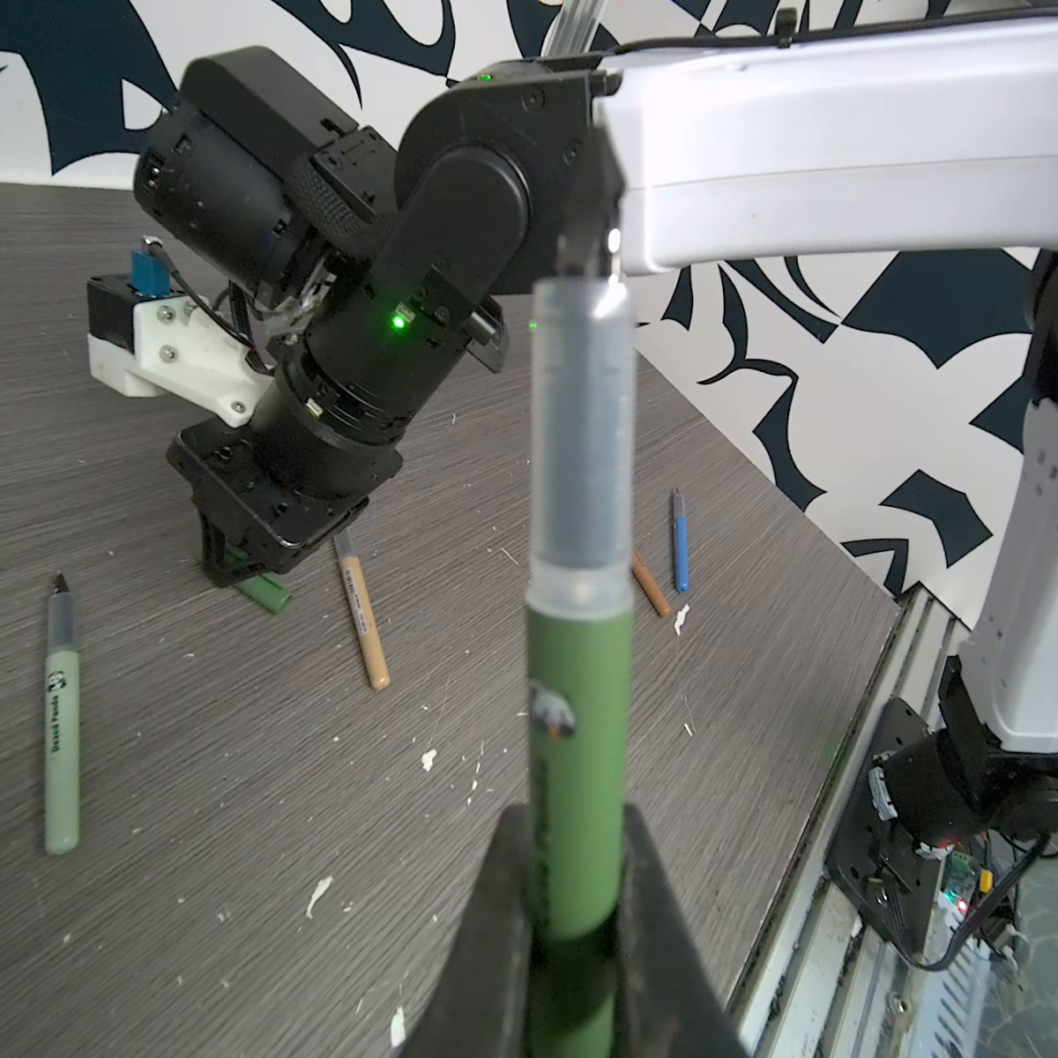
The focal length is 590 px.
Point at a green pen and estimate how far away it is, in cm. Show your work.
Position in the image: (64, 651)
Edges: (61, 574), (62, 852)
Size in the image = √((62 − 61)² + (852 − 574)²) = 278 px
True size ≈ 12.1 cm
Distance from the camera = focal length × true size / size in the image = 590 × 12.1 / 278 = 25.7 cm
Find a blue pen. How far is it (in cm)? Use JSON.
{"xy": [681, 545], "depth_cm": 52.7}
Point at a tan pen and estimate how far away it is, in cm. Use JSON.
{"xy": [353, 578], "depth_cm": 35.8}
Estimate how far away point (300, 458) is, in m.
0.257
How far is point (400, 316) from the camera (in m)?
0.218
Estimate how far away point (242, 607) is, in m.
0.328
